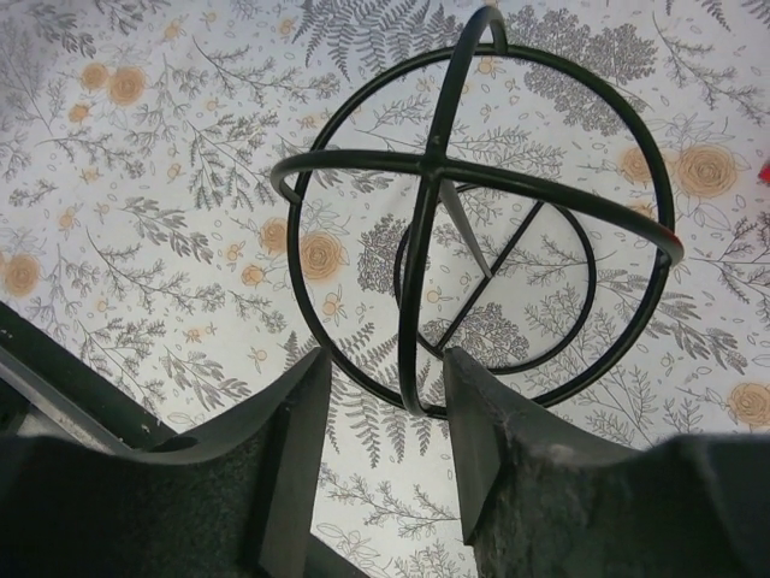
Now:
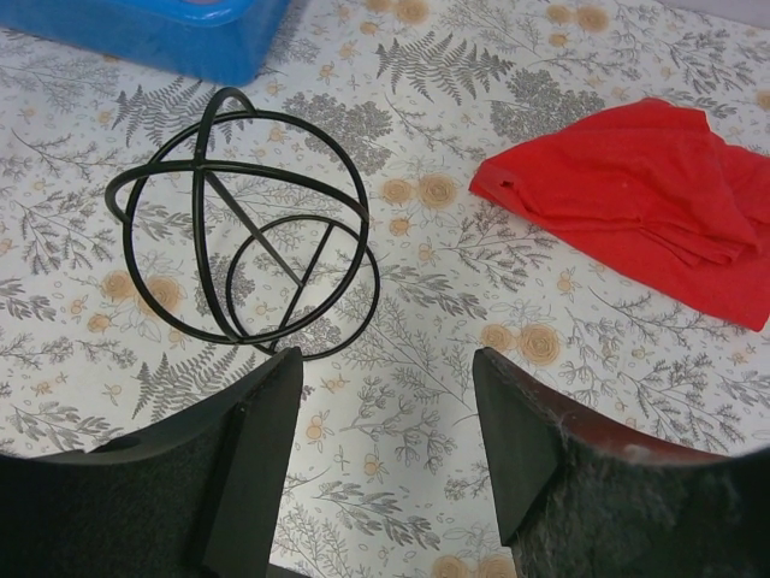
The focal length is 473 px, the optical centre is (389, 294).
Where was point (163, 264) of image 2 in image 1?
[327, 218]
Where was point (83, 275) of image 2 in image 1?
[243, 217]
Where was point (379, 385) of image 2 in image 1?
hidden
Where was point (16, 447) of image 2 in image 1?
[165, 390]
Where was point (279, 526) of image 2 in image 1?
[413, 561]
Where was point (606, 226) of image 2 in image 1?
out of view
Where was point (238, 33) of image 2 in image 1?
out of view
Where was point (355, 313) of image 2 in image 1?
[553, 326]
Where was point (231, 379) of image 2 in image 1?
[385, 375]
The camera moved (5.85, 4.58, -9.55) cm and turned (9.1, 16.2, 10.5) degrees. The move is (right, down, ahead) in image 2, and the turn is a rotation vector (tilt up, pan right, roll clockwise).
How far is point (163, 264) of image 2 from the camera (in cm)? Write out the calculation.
Match in image 1: (327, 218)
Lens distortion: small
With the camera's turn undone = (327, 218) rotated by (-9.1, -16.2, -10.5) degrees = (177, 317)
Parallax in y = 317 - 264 = 53 px
Pixels from centre = 317 - 294 = 23 px
Depth = (focal length * move down - pixels from centre * move ahead) / parallax = (473 * 4.58 - 23 * (-9.55)) / 53 = (2166.34 - (-219.65)) / 53 = 2385.99 / 53 = 45.0 cm
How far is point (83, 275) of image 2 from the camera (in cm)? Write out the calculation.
Match in image 1: (243, 217)
Lens distortion: small
With the camera's turn undone = (243, 217) rotated by (-9.1, -16.2, -10.5) degrees = (74, 332)
Parallax in y = 332 - 275 = 57 px
Pixels from centre = 332 - 294 = 38 px
Depth = (focal length * move down - pixels from centre * move ahead) / parallax = (473 * 4.58 - 38 * (-9.55)) / 57 = (2166.34 - (-362.9)) / 57 = 2529.24 / 57 = 44.4 cm
